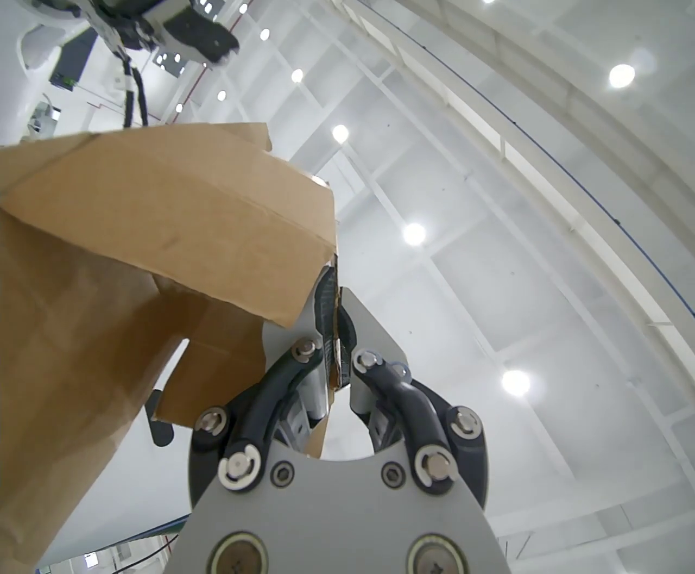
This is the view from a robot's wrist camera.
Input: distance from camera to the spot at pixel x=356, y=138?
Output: Its depth is about 18.4 ft.
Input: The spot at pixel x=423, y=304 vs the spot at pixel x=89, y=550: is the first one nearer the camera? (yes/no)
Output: No
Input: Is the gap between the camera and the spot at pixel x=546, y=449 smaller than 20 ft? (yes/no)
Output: Yes
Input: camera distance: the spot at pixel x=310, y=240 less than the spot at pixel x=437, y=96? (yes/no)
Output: Yes
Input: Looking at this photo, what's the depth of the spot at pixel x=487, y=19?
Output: It's about 12.7 ft away.
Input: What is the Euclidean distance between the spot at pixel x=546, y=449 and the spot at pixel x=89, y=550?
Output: Close to 19.1 ft.
